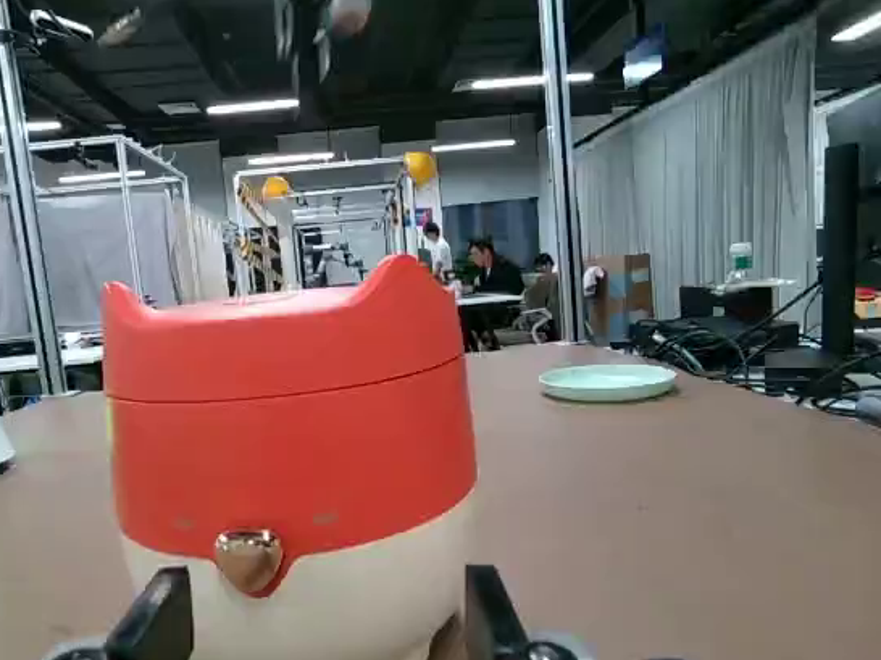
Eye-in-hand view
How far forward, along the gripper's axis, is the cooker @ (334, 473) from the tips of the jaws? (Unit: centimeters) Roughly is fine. Around 8 cm forward.
